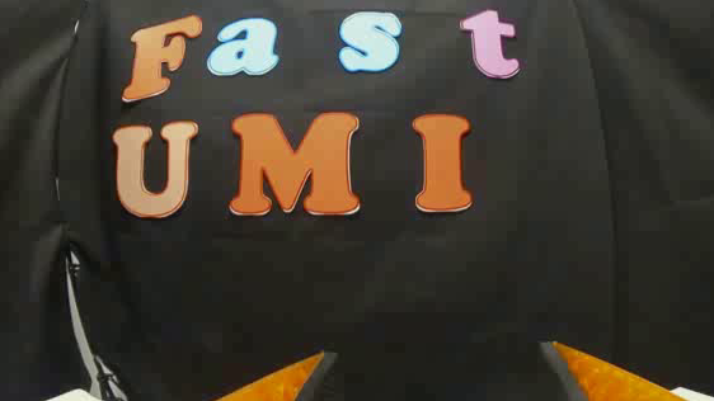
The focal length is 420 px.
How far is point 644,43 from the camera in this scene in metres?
0.967

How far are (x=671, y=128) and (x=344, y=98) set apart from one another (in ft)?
3.092

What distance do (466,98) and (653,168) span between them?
0.610 metres

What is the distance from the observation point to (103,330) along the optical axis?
1.193 m

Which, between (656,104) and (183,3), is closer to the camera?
(656,104)

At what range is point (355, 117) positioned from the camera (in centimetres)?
114.5

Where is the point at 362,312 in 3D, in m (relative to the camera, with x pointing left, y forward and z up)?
(-0.007, 1.129, -0.359)

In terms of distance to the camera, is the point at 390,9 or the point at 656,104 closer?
the point at 656,104

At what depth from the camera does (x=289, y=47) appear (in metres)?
1.165

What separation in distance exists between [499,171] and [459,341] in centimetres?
58.5

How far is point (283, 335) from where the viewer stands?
3.725ft

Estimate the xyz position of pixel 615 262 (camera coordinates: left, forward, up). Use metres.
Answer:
(-0.800, 1.116, -0.234)

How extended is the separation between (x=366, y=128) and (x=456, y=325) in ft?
2.268

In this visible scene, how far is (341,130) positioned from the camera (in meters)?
1.141

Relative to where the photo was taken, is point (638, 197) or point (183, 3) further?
point (183, 3)

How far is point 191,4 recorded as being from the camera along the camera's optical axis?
1.191 meters

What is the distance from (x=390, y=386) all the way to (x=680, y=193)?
1049mm

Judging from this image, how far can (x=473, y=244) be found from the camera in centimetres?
113.6

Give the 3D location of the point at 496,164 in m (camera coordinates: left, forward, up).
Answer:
(-0.399, 1.149, 0.120)

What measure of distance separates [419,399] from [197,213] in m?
0.897

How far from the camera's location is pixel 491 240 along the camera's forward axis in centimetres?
113.7
